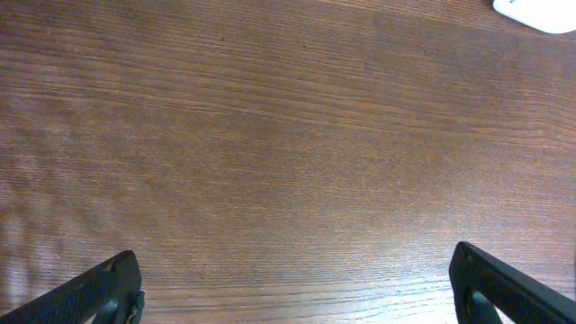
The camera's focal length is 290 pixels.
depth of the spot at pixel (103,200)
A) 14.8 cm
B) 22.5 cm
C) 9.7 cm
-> B)
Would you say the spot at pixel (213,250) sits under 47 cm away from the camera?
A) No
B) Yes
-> B)
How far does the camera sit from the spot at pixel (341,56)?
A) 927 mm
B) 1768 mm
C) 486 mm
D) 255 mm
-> D)
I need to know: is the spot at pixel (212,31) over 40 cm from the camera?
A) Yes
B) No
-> B)
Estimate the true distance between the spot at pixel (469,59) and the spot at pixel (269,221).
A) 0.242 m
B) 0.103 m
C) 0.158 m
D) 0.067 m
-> A)
